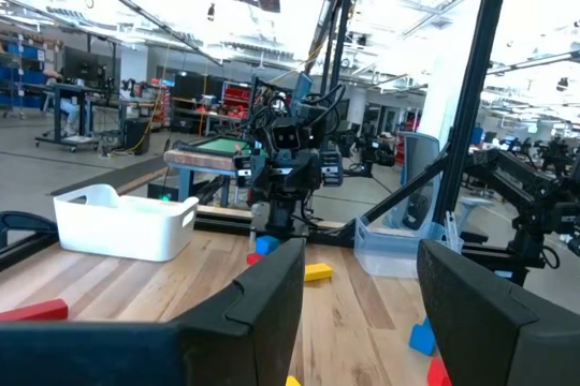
If you flipped this picture across its horizontal axis, on which side of the small blue block near (422, 339) would the red bar near (49, 310) be: right or left?
left
In a mirrored copy of the camera image, which side of the small blue block near (422, 339) would the red bar near (49, 310) appear on: left or right?
right
